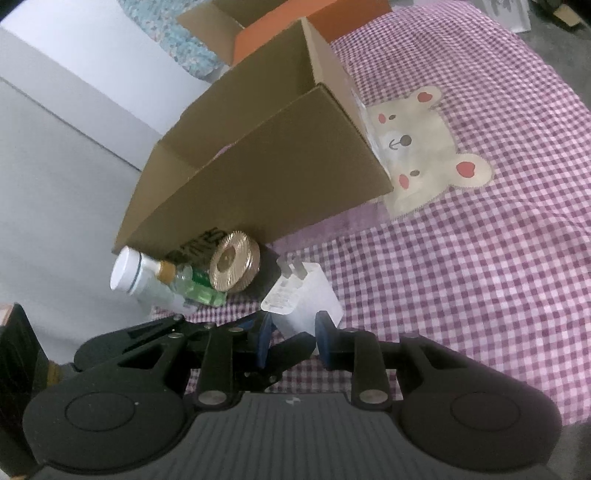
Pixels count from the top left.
Pixel (496, 134) and pixel (372, 358): which is further from the camera? Tell me briefly. Answer: Looks like pixel (496, 134).
Along the viewing direction, how far away is pixel (511, 279)? Tell me briefly. Answer: Approximately 12.3 cm.
Work out how far pixel (228, 416) is from the camera's viewpoint. Tell me briefly. Answer: Looks like 5.1 cm.
Q: distance between pixel (511, 279) and pixel (496, 134)? Tell me briefly. Answer: About 11.5 cm apart.
In three-dimensional space, how far apart are pixel (430, 196) and pixel (351, 288)? Tell me briefly. Answer: About 8.9 cm apart.
Pixel (430, 196) or pixel (515, 191), which one's closer? Tell me briefly. Answer: Pixel (515, 191) is closest.
Please report the distance between the lens and pixel (351, 288). Tell me briefly. Answer: The camera is 19.2 cm from pixel (351, 288).
